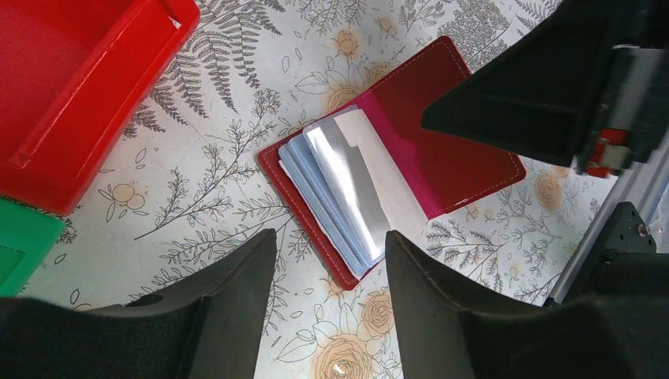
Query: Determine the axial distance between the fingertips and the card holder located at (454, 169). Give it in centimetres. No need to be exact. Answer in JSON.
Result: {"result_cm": 7}
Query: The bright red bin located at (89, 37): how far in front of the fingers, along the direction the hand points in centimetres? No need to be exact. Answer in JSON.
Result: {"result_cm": 10}
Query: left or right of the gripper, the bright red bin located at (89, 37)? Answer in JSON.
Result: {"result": "left"}
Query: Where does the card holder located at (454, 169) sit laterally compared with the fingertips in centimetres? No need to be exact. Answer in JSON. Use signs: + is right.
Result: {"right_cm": 8}
